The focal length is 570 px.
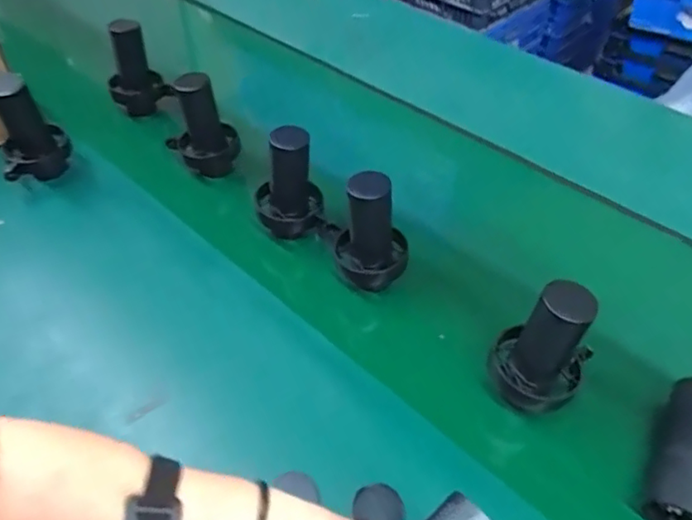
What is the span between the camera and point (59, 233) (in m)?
0.859

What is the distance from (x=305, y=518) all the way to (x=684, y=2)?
72.59 inches

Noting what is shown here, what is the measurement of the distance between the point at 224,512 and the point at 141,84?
0.910 m

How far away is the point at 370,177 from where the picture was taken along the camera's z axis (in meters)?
0.691

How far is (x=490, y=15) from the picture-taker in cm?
178.1

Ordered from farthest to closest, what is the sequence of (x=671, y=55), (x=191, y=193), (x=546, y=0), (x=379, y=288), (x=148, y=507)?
(x=546, y=0) → (x=671, y=55) → (x=191, y=193) → (x=379, y=288) → (x=148, y=507)

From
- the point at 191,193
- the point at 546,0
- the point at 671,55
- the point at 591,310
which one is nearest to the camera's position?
the point at 591,310

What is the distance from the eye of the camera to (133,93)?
3.368 feet

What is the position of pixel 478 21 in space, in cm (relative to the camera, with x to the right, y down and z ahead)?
(41.6, -74.9, 178.2)

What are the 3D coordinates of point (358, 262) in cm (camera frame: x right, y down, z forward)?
(1.7, 0.4, 74.4)

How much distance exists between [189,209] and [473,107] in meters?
0.978

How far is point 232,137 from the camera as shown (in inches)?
37.49

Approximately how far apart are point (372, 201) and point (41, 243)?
0.526 metres

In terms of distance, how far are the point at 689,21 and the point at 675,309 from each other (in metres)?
1.155

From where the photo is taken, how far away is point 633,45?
1.851m

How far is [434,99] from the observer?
5.297ft

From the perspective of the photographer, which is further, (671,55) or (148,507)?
(671,55)

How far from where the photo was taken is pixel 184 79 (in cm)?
84.6

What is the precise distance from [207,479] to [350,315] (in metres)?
0.497

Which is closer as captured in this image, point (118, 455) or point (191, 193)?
point (118, 455)

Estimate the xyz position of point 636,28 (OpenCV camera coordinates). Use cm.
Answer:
(91.0, -72.4, 177.0)

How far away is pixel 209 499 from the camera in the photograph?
0.386m

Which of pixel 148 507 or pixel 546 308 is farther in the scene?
pixel 546 308
